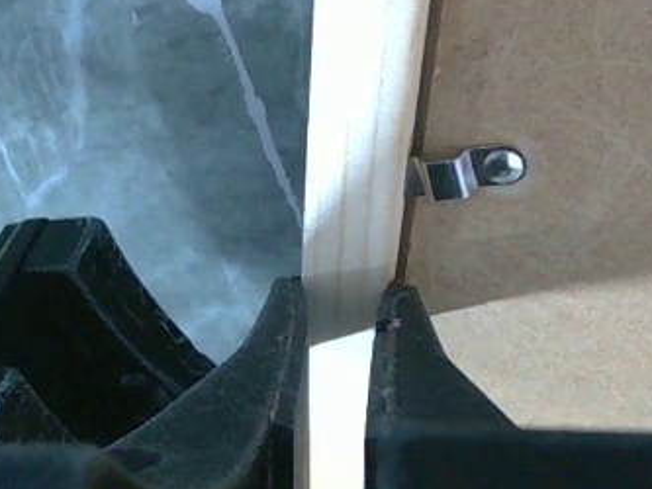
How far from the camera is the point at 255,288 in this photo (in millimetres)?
282

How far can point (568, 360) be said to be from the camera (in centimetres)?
17.1

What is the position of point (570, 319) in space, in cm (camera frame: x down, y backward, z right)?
(1.5, -16.6, 4.9)

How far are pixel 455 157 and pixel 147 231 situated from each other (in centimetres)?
15.8

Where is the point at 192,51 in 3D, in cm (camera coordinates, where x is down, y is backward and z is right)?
(-5.4, -23.6, -3.7)

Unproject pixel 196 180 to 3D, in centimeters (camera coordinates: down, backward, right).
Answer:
(-2.0, -26.5, -3.9)

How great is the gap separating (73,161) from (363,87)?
17.6 cm

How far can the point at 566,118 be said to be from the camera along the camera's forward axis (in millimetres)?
149

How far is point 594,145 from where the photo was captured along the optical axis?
15.0cm

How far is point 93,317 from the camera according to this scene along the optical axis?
0.18 metres

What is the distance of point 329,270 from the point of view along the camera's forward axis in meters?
0.15

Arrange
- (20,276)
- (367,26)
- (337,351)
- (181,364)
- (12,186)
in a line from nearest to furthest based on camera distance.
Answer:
1. (367,26)
2. (337,351)
3. (20,276)
4. (181,364)
5. (12,186)

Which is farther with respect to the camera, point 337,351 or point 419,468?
point 337,351

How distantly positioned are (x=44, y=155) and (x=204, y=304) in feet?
0.24

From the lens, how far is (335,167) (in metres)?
0.14

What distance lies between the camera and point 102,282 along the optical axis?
0.19 meters

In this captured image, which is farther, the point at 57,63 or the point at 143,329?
the point at 57,63

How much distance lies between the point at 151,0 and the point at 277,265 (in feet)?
0.29

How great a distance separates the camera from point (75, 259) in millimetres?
183

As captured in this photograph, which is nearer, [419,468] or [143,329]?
[419,468]

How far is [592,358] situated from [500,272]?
0.03m

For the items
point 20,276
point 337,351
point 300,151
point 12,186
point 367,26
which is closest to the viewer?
point 367,26

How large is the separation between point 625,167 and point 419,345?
66 mm
